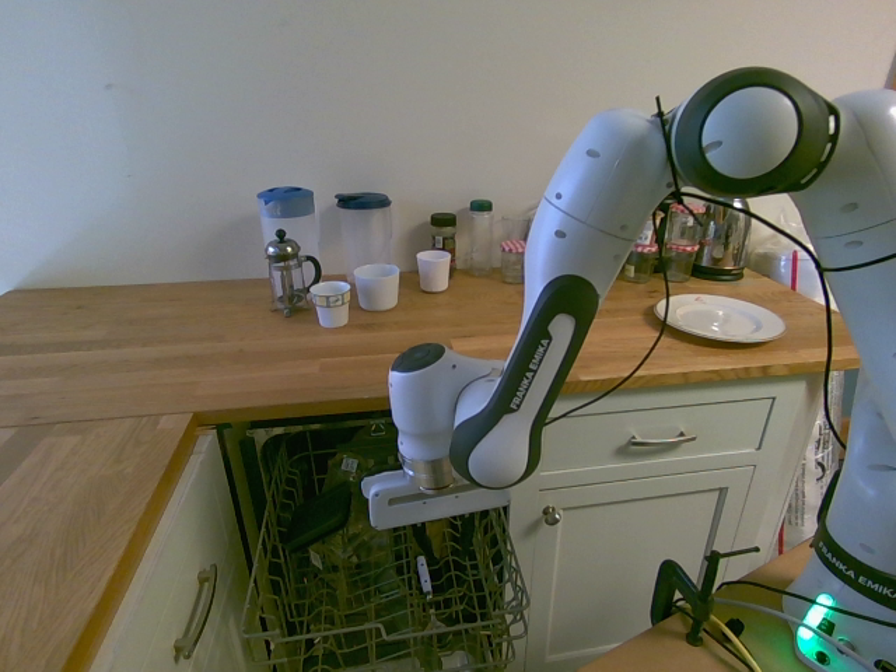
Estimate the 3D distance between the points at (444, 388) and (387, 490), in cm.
17.7
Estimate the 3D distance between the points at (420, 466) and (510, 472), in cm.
14.7
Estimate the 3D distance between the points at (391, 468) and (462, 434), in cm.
18.1
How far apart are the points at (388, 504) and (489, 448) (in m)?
0.23
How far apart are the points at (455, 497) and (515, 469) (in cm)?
19.0
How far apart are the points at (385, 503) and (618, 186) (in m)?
0.49
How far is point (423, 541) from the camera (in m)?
0.79
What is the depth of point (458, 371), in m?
0.67
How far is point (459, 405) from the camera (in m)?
0.66
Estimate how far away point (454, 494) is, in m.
0.76
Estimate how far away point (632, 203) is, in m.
0.55
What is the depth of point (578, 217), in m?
0.56
